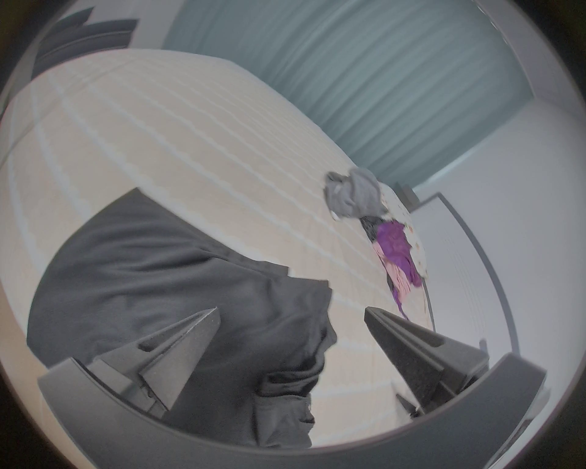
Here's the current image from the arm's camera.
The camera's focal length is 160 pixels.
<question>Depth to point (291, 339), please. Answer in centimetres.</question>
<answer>About 16.2 cm from the camera.</answer>
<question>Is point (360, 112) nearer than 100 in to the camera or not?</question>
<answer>Yes.</answer>
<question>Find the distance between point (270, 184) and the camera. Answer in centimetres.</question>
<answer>Close to 29.3 cm.</answer>
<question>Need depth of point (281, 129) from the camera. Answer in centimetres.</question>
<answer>Roughly 48.9 cm from the viewpoint.</answer>
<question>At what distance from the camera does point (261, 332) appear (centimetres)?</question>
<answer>That's 14.6 cm.</answer>
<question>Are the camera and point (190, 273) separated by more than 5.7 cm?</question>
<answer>Yes.</answer>
